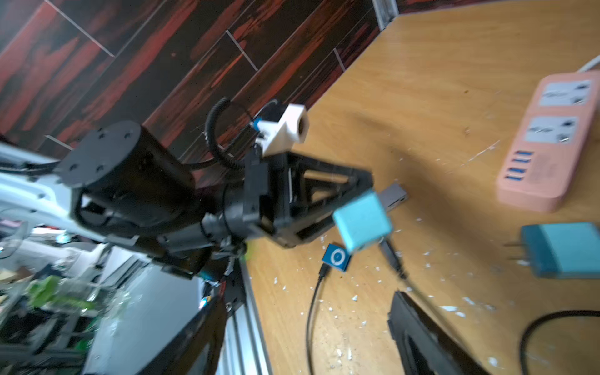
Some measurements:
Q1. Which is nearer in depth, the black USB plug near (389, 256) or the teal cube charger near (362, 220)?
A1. the teal cube charger

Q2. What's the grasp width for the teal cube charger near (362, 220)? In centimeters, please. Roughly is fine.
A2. 3 cm

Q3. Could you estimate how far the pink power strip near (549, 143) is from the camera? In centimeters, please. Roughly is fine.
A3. 22 cm

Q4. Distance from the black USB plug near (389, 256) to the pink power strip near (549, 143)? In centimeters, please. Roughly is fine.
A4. 20 cm

